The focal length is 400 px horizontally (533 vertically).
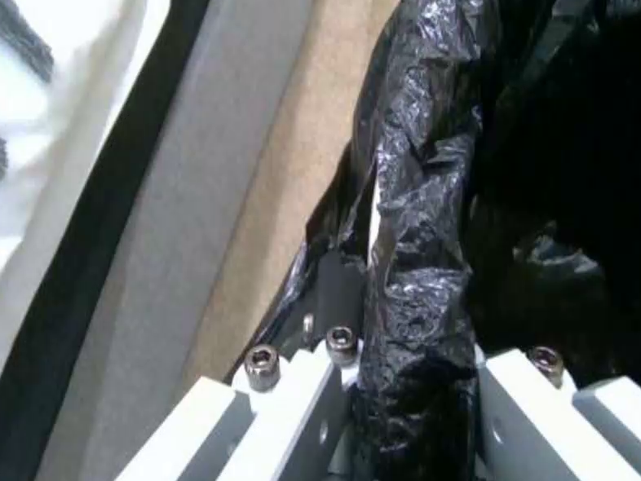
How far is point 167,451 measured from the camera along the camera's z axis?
0.245 feet

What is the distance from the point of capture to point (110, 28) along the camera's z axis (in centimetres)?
30.7

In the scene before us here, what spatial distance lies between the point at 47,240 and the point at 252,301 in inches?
10.94

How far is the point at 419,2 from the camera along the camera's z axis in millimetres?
121

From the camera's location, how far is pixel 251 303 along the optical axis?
21.37 inches

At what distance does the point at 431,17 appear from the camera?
11.8 cm

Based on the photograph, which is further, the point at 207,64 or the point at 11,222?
the point at 207,64

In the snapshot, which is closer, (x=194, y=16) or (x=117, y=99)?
(x=117, y=99)

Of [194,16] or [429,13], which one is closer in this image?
[429,13]

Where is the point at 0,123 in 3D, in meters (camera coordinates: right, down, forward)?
(-0.188, -0.052, 0.243)

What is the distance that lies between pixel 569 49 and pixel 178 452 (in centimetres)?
17.5

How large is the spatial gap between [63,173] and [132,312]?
0.580 ft

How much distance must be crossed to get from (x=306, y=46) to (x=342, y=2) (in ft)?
0.313

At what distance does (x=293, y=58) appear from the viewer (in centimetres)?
70.2

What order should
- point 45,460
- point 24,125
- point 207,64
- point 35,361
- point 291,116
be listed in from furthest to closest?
point 291,116
point 207,64
point 45,460
point 35,361
point 24,125

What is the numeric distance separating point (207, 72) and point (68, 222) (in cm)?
25.1

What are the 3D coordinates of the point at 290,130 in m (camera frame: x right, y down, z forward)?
(-0.048, -0.134, 0.649)

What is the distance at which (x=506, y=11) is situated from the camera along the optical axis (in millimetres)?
135

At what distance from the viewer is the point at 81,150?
31.1 cm

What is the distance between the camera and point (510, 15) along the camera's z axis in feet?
0.453

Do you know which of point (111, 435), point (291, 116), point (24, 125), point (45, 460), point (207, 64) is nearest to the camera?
point (24, 125)

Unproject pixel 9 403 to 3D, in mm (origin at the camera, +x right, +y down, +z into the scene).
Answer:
(-225, 88, 298)

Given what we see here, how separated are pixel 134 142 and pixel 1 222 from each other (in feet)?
0.556
